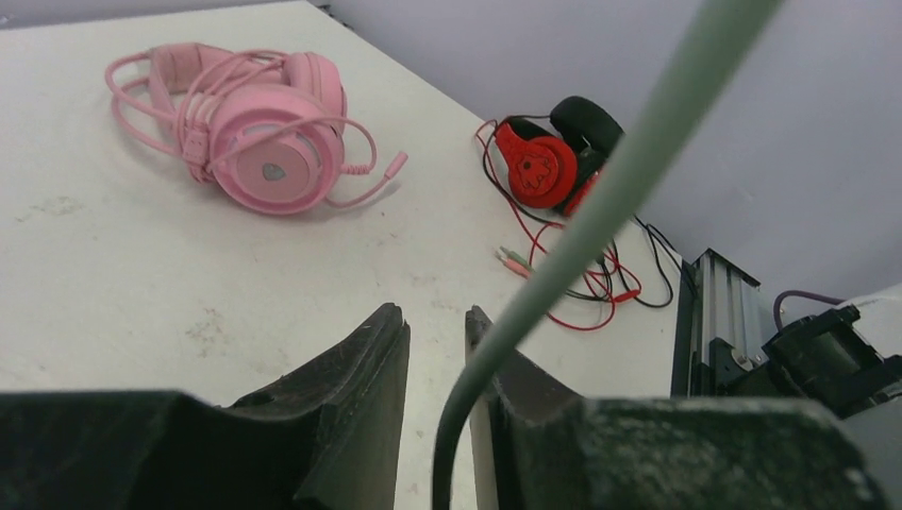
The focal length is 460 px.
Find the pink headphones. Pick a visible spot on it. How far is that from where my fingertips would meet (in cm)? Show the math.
Where the fingertips would meet: at (432, 312), depth ≈ 14.9 cm
Pink headphones: at (254, 124), depth ≈ 33.6 cm
Forward = object depth - fingertip depth = 33.6 - 14.9 = 18.7 cm
Right of the fingertips ≈ -13.7 cm
Down from the fingertips ≈ -11.7 cm
Total distance = √(forward² + right² + down²) = √(18.7² + (-13.7)² + (-11.7)²) = 26.0 cm
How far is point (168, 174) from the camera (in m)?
0.379
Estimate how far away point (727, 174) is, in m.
0.649
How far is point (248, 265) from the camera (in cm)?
35.5
